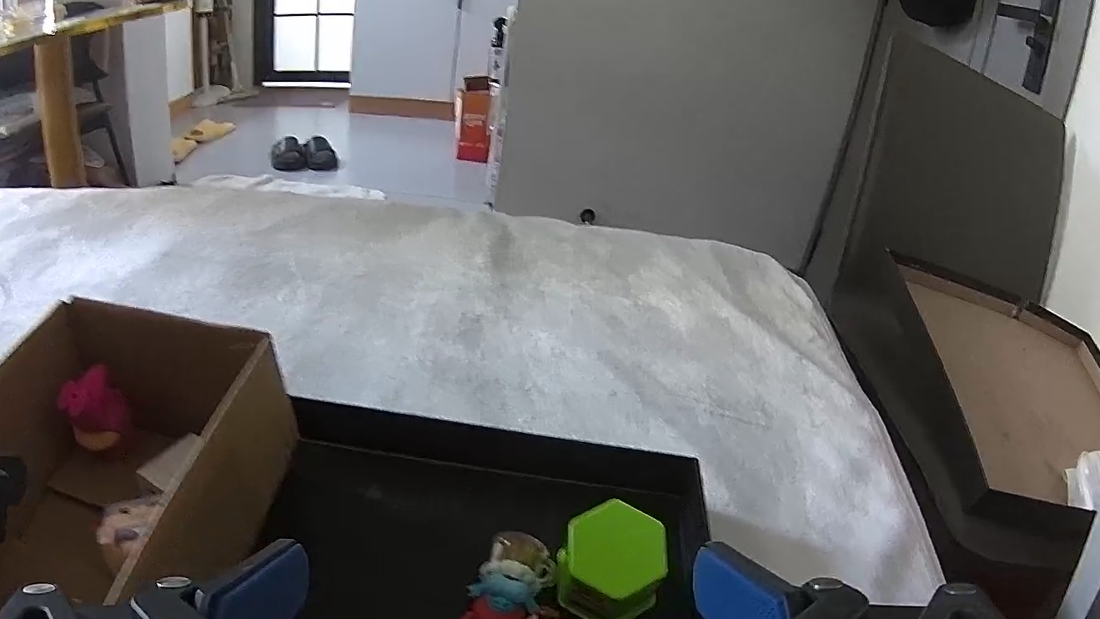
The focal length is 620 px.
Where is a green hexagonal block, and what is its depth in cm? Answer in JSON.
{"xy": [614, 556], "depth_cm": 27.6}
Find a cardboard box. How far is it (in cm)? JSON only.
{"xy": [474, 97], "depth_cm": 197.7}
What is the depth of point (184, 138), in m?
2.086
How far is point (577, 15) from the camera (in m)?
1.278
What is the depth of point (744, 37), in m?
1.251
